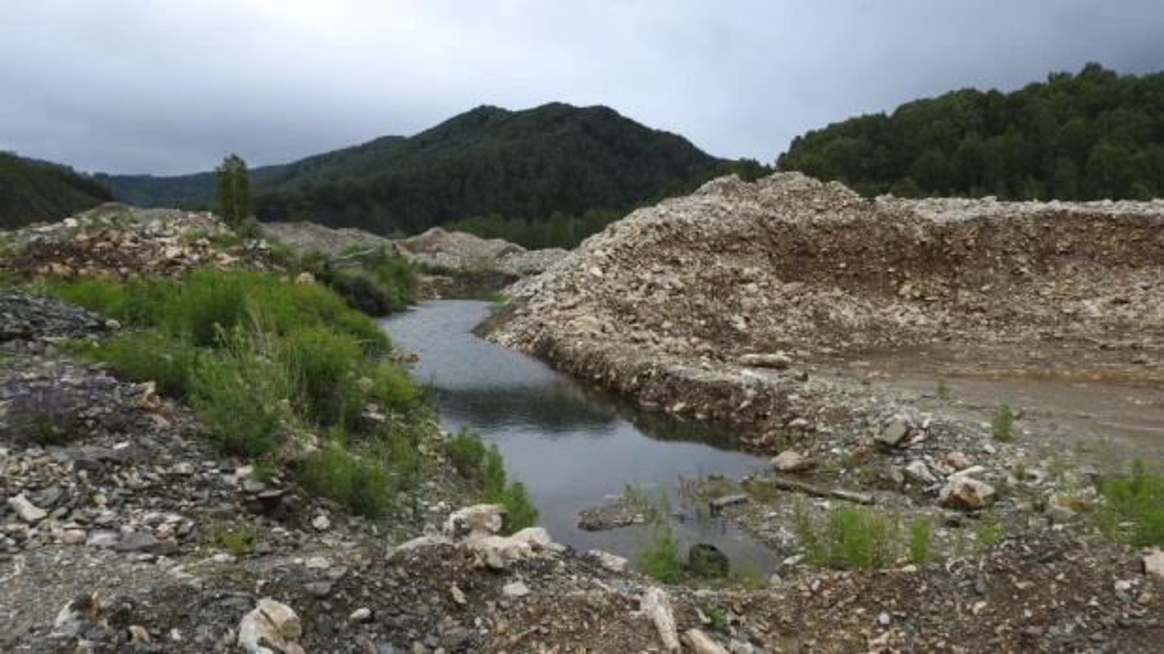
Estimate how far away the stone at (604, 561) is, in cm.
545.1
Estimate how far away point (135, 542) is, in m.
4.629
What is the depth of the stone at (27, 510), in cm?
479.3
